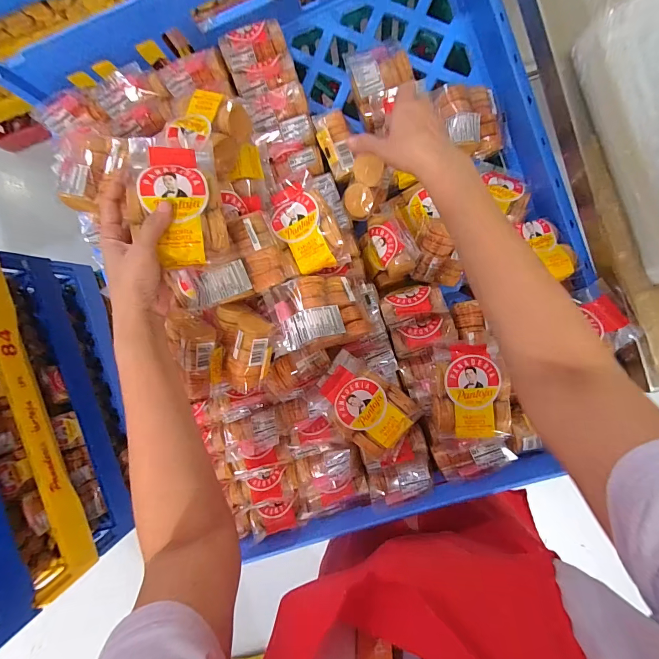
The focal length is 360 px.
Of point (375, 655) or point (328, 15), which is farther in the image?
point (328, 15)

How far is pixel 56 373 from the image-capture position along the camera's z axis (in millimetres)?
886

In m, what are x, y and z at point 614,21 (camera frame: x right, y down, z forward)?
(0.276, -0.299, 0.354)

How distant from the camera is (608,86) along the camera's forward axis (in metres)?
0.374

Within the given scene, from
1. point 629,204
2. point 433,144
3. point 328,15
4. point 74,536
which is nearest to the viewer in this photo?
point 433,144

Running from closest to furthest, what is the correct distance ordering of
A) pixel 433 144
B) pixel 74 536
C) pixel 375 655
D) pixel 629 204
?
pixel 375 655
pixel 433 144
pixel 629 204
pixel 74 536

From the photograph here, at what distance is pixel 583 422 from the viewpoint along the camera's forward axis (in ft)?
0.895

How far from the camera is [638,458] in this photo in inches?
8.46

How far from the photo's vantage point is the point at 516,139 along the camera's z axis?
524 mm

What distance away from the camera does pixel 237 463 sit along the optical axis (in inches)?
20.14

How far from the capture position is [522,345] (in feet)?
1.020

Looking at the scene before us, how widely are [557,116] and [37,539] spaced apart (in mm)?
1221

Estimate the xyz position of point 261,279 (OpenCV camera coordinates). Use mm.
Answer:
(-80, -59, 427)

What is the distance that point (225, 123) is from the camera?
0.419 metres

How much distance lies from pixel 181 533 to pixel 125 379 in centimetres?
15.0

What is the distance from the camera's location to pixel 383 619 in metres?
0.219

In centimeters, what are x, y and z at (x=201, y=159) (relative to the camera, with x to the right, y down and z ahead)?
(-13.4, -17.8, 38.3)

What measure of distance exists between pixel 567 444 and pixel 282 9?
0.661m

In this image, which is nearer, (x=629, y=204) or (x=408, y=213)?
(x=629, y=204)

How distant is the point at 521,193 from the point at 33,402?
100.1 cm

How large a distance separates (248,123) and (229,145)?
43 mm

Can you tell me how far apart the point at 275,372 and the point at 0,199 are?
1.610 meters

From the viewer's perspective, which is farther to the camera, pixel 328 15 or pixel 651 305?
pixel 328 15
